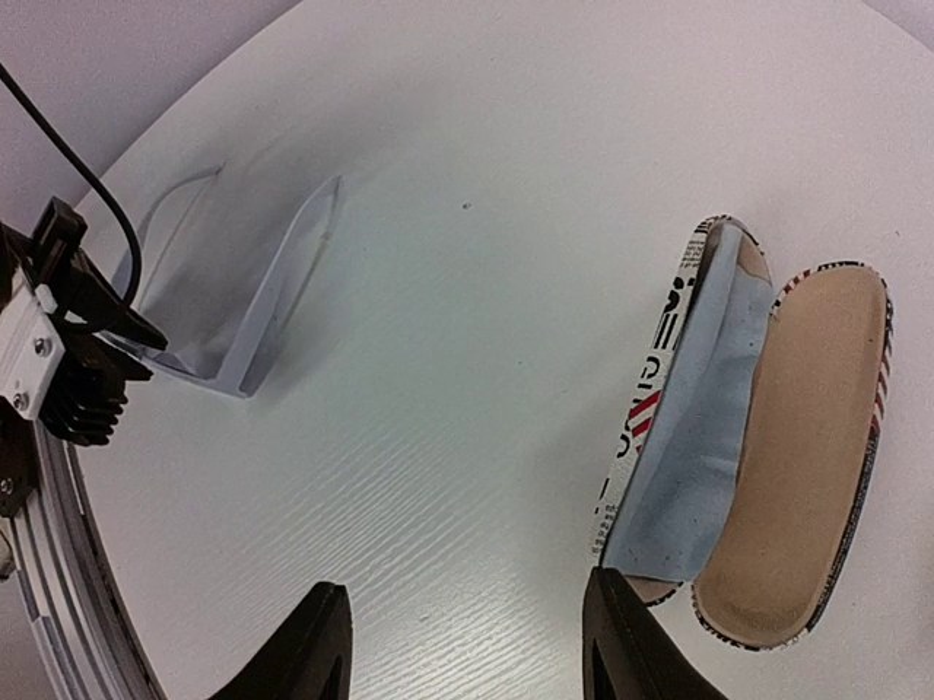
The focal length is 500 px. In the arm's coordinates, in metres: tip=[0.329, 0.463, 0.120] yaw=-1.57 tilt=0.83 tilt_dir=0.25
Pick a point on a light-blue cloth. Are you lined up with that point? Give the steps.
Light-blue cloth: at (686, 454)
Where the gripper would land if lowered vertically: (529, 559)
Error right in the picture ≈ 0.069 m
Error up in the picture ≈ 0.039 m
Picture right, in the arm's axes = (cos(yaw), sin(yaw)) = (cos(-1.57), sin(-1.57)) = (0.001, -1.000)
Picture up, in the arm's axes = (-sin(yaw), cos(yaw)) = (1.000, 0.001)
Move = error right × picture right + error up × picture up = 0.069 × (0.001, -1.000) + 0.039 × (1.000, 0.001) = (0.039, -0.069) m
Goal = tip + move = (0.329, 0.463) + (0.039, -0.069) = (0.368, 0.394) m
Distance to move = √(0.039² + (-0.069)²) = 0.079 m
Lined up (within 0.02 m)? 0.079 ≥ 0.02, so no
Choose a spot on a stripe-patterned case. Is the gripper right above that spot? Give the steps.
Stripe-patterned case: at (801, 454)
Where the gripper would land if lowered vertically: (529, 559)
Error right in the picture ≈ 0.115 m
Error up in the picture ≈ 0.032 m
Picture right, in the arm's axes = (cos(yaw), sin(yaw)) = (cos(-1.57), sin(-1.57)) = (0.001, -1.000)
Picture up, in the arm's axes = (-sin(yaw), cos(yaw)) = (1.000, 0.001)
Move = error right × picture right + error up × picture up = 0.115 × (0.001, -1.000) + 0.032 × (1.000, 0.001) = (0.032, -0.115) m
Goal = tip + move = (0.329, 0.463) + (0.032, -0.115) = (0.361, 0.348) m
Distance to move = √(0.032² + (-0.115)²) = 0.119 m
Lined up (within 0.02 m)? 0.119 ≥ 0.02, so no
